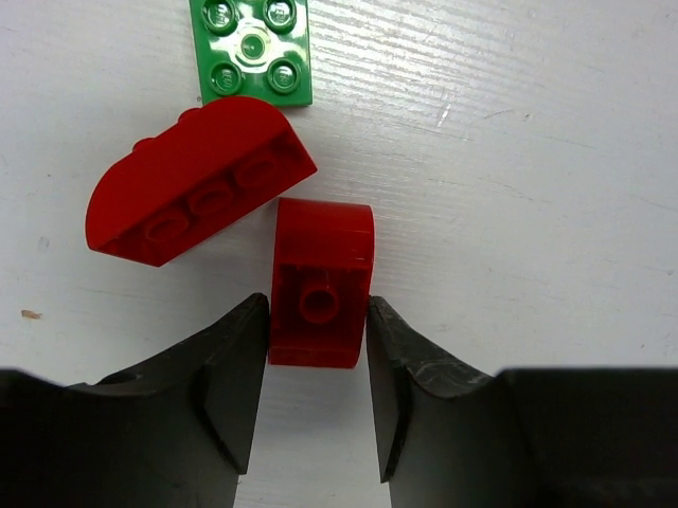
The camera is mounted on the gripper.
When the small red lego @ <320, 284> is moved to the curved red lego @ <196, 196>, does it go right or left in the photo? left
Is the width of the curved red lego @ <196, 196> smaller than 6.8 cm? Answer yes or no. yes
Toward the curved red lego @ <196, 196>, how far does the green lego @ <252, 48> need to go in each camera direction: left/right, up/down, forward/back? 1.6 cm left / 4.1 cm down / 0.3 cm forward
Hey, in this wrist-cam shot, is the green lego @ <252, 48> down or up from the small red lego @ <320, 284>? up
